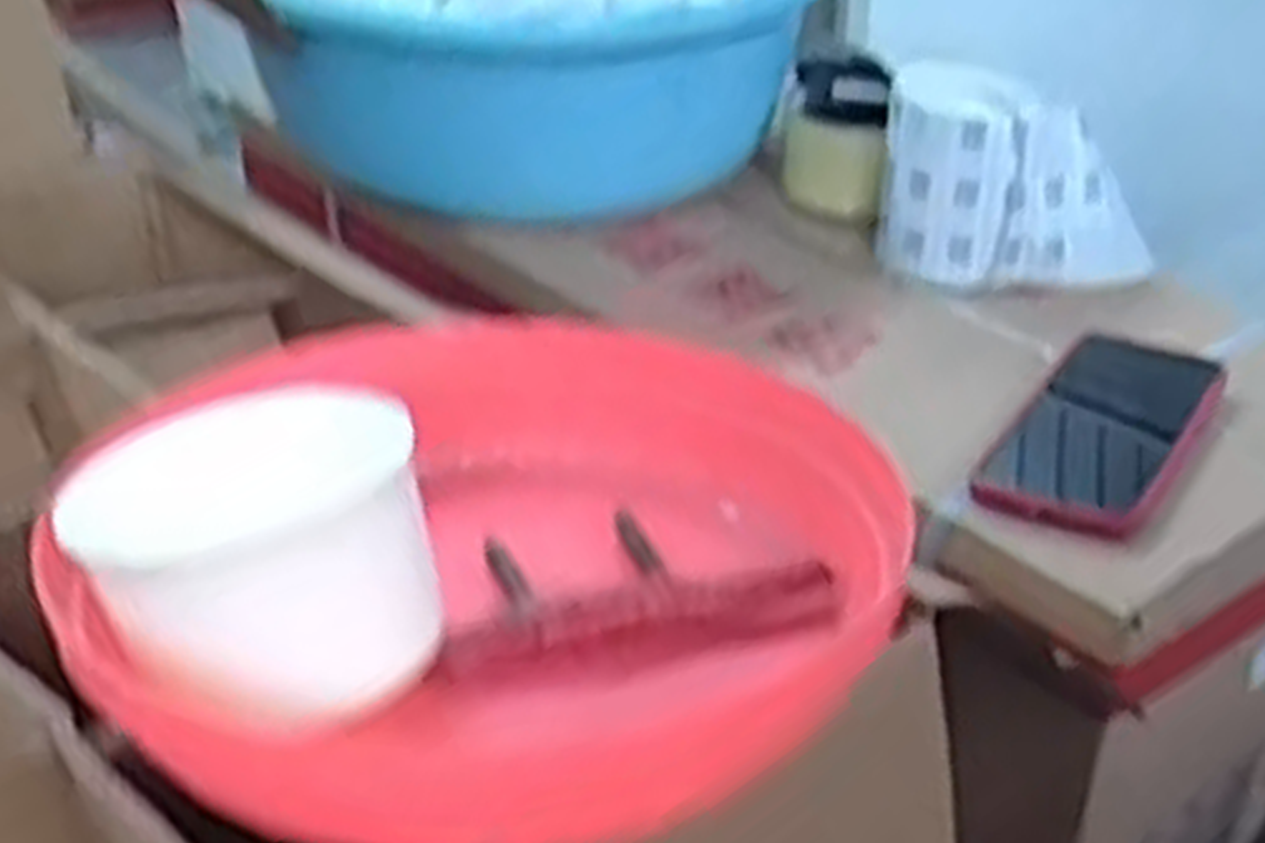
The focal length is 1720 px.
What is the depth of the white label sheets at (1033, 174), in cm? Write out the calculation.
Opposite edges: (876, 255), (1152, 257)
Actual span: about 15.1 cm
Span in pixels = sqrt((1152 - 876)^2 + (257 - 255)^2) = 276 px
Distance from the camera = focal length * actual span / span in pixels = 1720 * 15.1 / 276 = 94.1 cm
